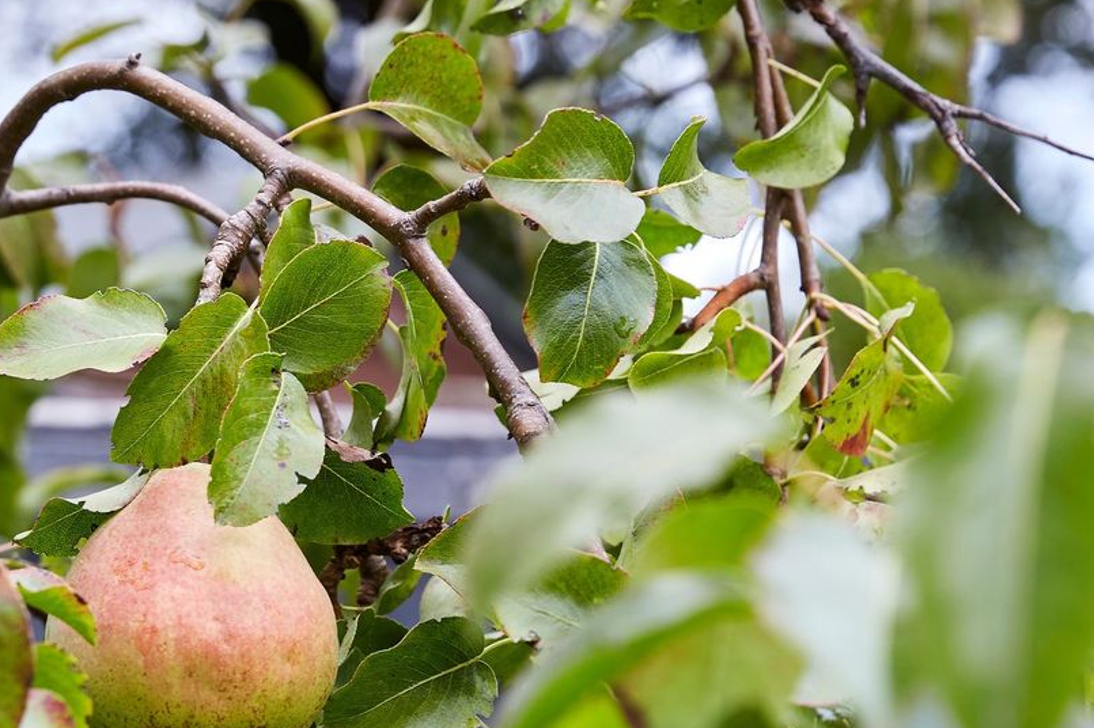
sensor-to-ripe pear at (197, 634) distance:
75.0 centimetres
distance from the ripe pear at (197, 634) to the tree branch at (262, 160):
14.9 centimetres
